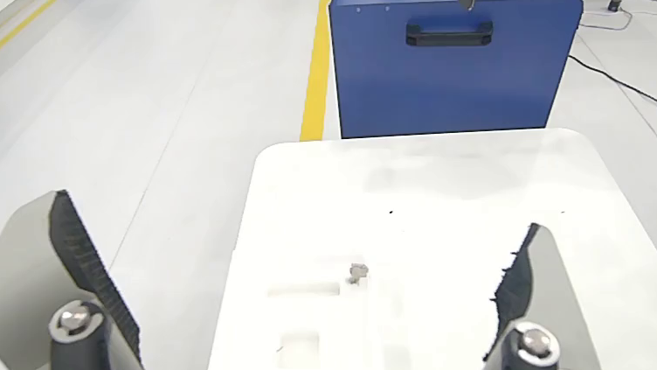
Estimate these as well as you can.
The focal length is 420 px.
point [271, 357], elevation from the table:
28mm
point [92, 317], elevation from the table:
422mm
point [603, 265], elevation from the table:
0mm
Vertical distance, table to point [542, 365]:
410mm
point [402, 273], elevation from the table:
0mm
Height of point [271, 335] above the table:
28mm
